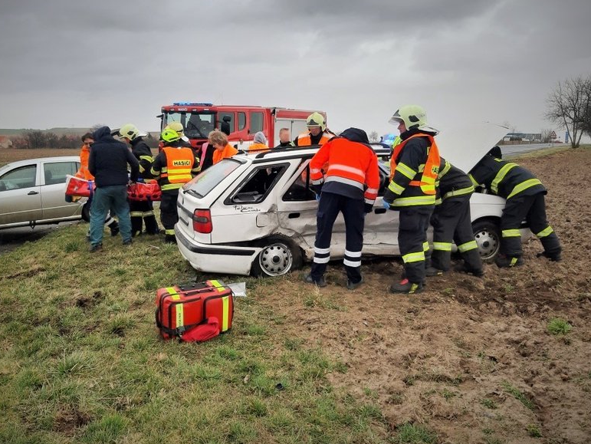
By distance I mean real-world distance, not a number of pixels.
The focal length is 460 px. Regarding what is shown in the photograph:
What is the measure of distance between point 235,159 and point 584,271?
4611 mm

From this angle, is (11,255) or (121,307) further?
(11,255)

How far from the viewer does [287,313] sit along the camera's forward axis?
4.73 m

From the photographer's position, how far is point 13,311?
4.80 metres

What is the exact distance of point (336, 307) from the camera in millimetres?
4868

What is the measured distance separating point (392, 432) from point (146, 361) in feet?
6.47

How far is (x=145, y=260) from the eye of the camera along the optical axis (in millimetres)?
6630

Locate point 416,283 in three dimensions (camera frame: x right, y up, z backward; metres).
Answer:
(1.36, -0.69, -5.31)

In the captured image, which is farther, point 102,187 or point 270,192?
point 102,187

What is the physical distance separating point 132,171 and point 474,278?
547cm

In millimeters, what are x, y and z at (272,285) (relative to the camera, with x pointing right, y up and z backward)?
(-277, -747, -5434)

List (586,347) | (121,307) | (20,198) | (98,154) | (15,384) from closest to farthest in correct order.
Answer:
1. (15,384)
2. (586,347)
3. (121,307)
4. (98,154)
5. (20,198)

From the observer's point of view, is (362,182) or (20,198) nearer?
(362,182)

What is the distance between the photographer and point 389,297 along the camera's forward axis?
5224 mm

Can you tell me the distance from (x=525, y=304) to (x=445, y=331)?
47.7 inches

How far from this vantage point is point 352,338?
4.22 m

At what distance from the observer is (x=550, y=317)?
4640 mm

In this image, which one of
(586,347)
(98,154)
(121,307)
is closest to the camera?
(586,347)

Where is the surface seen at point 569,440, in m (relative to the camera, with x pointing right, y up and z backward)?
(1.63, -1.30, -2.91)

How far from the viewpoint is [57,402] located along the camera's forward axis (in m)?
3.19

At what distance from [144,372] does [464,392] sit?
2.39m

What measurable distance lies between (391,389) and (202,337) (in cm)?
165

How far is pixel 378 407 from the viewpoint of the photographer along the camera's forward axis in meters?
3.23
